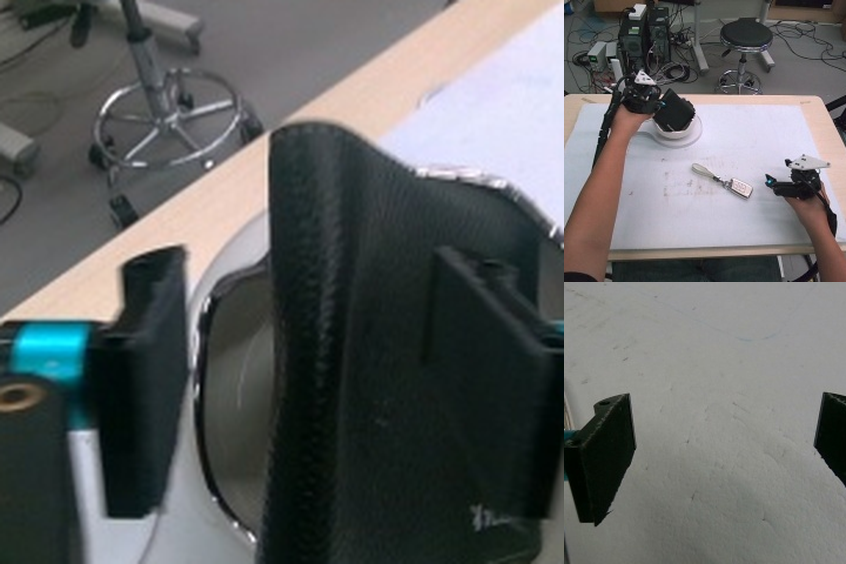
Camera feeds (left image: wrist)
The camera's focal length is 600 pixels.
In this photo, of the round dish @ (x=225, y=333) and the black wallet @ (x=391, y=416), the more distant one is the round dish.
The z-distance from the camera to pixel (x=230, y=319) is 16 cm.
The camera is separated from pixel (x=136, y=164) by 118 cm.
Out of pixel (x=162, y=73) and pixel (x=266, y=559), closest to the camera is pixel (x=266, y=559).
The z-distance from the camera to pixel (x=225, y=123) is 130 cm.
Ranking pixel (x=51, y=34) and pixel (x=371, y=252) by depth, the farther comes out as pixel (x=51, y=34).
